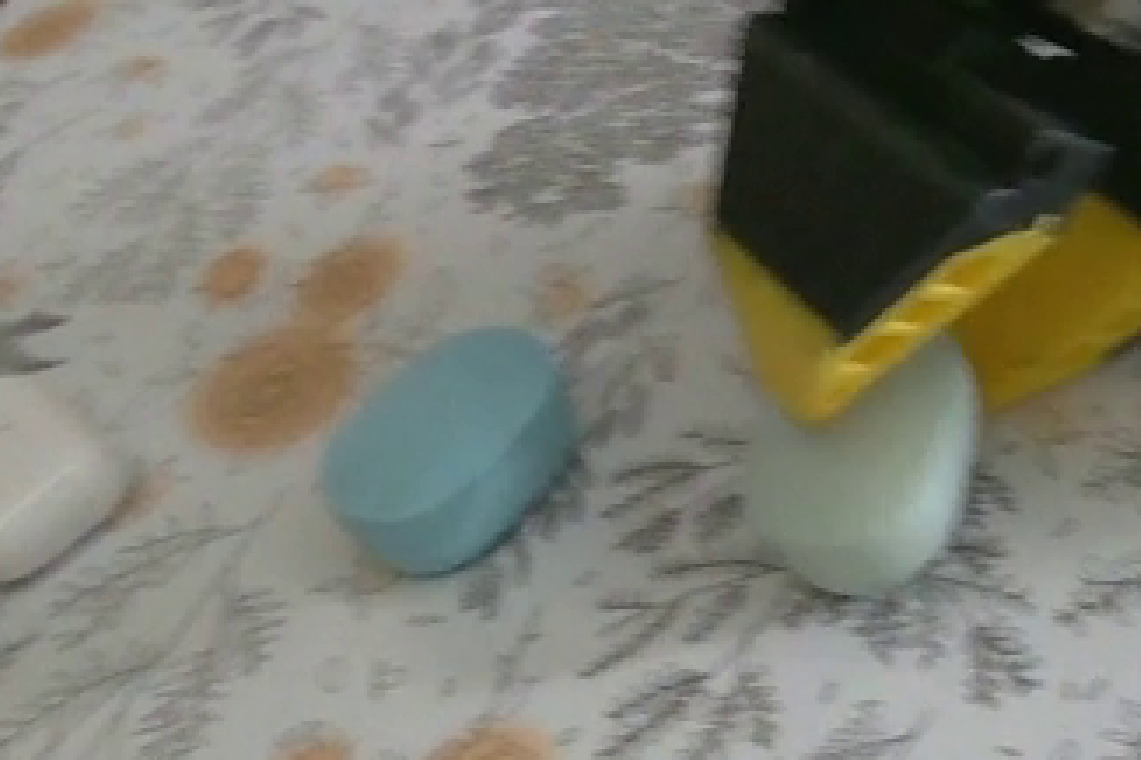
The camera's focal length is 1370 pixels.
Q1. Which half of the frame is the better place to drop a tool that must not touch the small white case located at x=5, y=481, left or right?
A1. right

Q2. Taking min over x of the image's centre point and the small white case located at x=5, y=481, which would be picked, the object or the centre?
A2. the object

